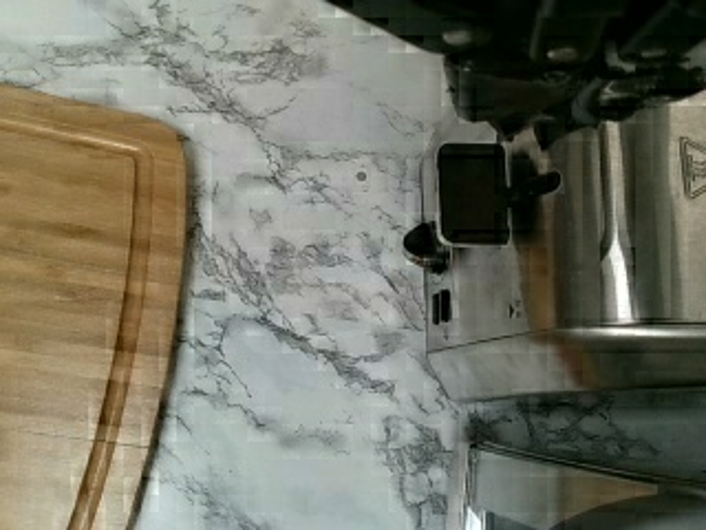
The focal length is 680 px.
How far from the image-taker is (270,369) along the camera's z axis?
1.240 feet

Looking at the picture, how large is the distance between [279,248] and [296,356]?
0.203ft

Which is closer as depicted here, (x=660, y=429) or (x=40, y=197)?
(x=40, y=197)

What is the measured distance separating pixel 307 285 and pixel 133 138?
121 millimetres

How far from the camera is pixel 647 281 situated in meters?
0.226

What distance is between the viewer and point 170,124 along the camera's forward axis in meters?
0.392

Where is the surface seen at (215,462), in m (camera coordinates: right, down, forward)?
(-0.072, 0.103, 0.365)

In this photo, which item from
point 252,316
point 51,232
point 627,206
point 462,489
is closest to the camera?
point 627,206

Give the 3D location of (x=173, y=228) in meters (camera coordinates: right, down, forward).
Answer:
(-0.093, -0.019, 0.364)

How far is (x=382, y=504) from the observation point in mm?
374

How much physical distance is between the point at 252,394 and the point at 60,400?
0.092m

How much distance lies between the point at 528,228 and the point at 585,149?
3.7 centimetres

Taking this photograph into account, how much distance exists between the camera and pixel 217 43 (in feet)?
1.331

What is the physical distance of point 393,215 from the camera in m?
0.404

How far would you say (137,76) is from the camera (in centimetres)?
39.5

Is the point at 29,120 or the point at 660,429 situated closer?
the point at 29,120

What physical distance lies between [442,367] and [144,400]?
14.9cm

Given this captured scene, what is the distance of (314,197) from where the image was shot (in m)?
0.398

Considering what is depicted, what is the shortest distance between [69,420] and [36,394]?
20mm

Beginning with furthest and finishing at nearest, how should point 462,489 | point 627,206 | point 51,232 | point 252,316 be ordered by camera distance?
point 252,316 > point 51,232 > point 462,489 > point 627,206

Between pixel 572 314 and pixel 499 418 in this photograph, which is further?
pixel 499 418

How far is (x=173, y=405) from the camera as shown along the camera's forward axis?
14.42 inches

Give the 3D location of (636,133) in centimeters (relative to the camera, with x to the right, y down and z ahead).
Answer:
(9.8, -4.5, 22.8)
